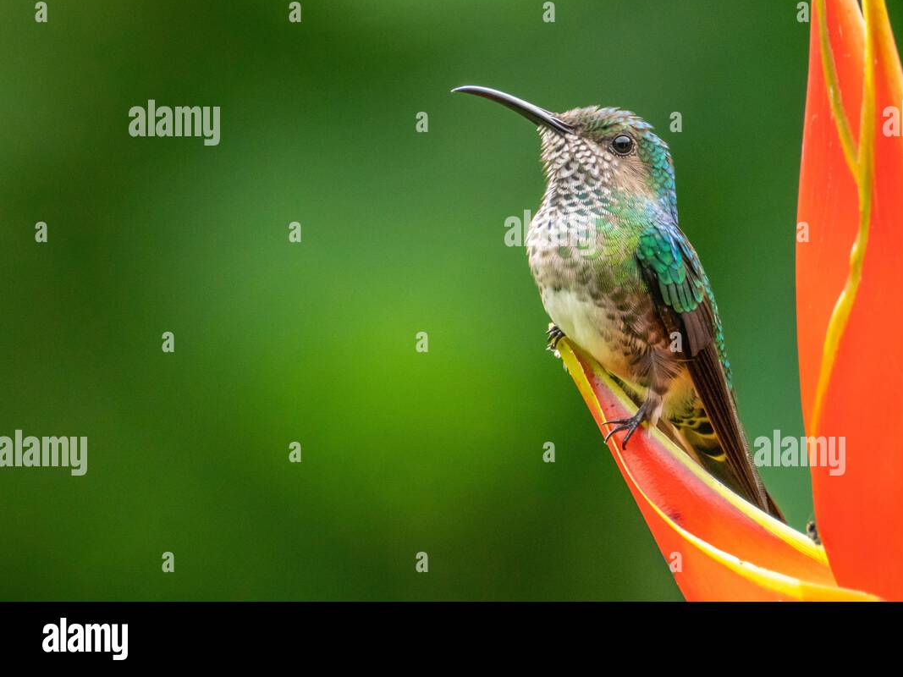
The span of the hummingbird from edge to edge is 0.030 meters.
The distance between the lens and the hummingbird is 0.322 meters.
